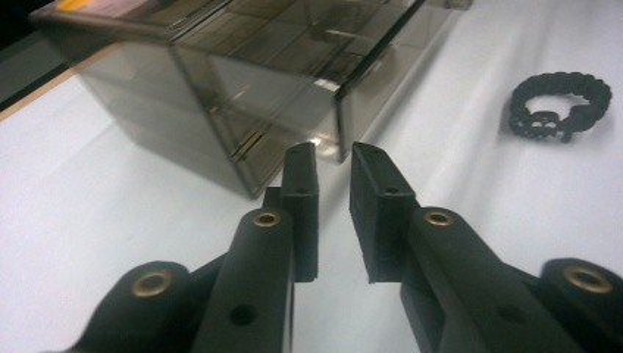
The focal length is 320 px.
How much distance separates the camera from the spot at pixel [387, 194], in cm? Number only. 8.0
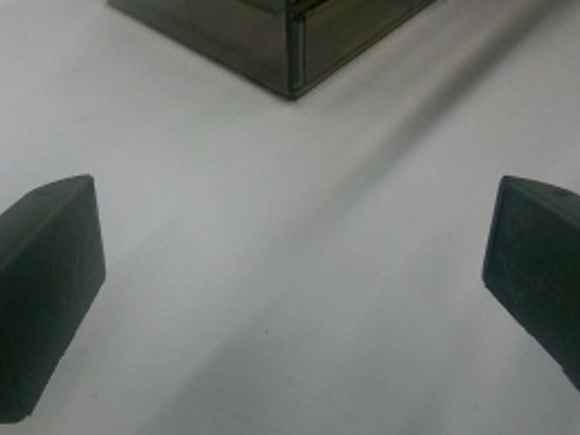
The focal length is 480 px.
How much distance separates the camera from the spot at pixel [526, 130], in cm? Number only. 17.0
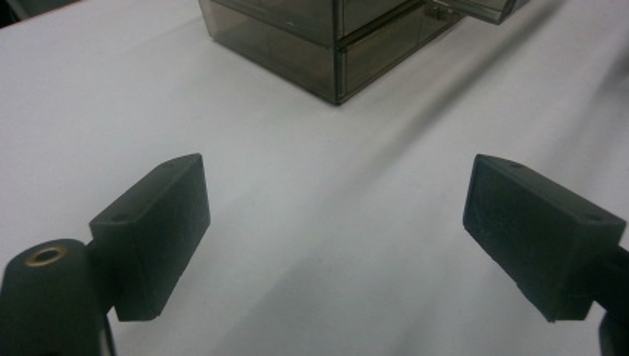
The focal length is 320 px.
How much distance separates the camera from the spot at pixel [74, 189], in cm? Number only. 15.6
